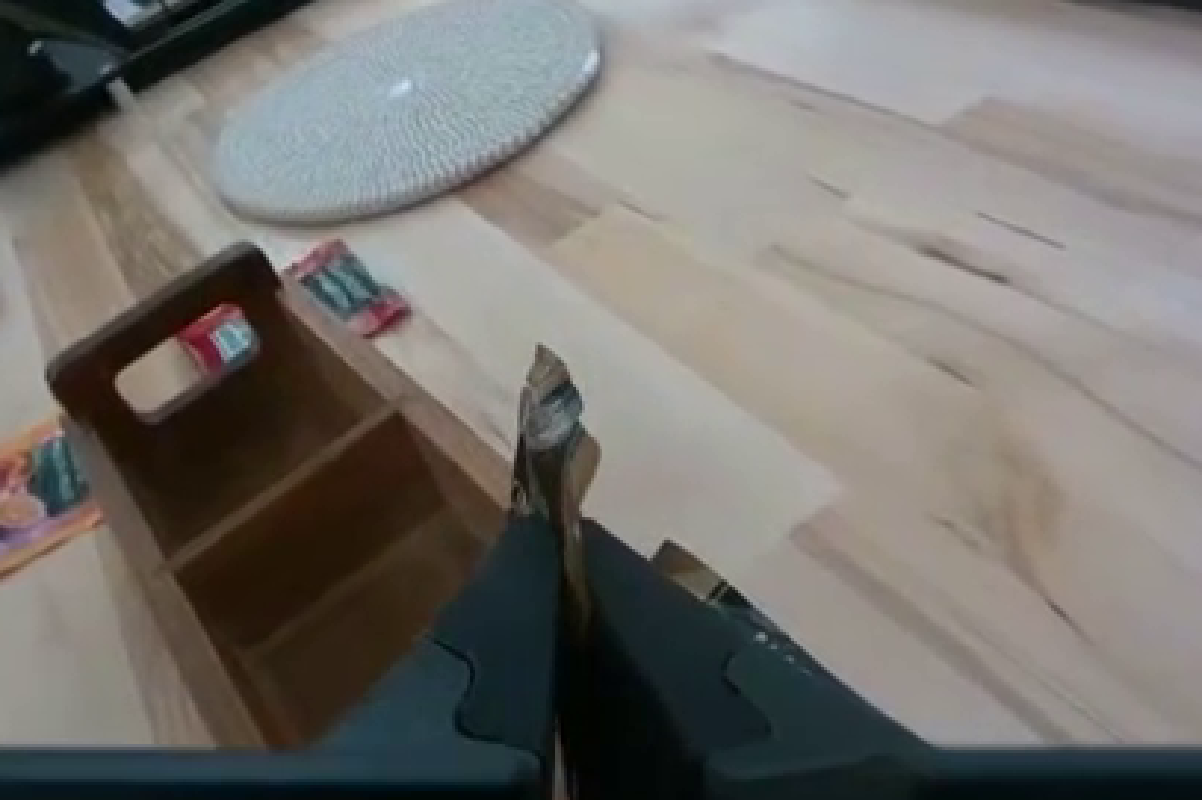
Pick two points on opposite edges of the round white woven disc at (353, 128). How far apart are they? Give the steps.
True size ≈ 18.9 cm
Edge pixels: (213, 180), (596, 41)
Size in the image = √((596 - 213)² + (180 - 41)²) = 407 px
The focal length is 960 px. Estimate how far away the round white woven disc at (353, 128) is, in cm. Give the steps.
Distance from the camera = focal length · true size / size in the image = 960 · 18.9 / 407 = 44.6 cm
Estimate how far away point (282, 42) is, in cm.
59.2
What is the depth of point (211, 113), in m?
0.541
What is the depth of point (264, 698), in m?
0.227
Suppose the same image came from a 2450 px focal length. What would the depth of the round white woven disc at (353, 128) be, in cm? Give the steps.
Distance from the camera = focal length · true size / size in the image = 2450 · 18.9 / 407 = 113.8 cm
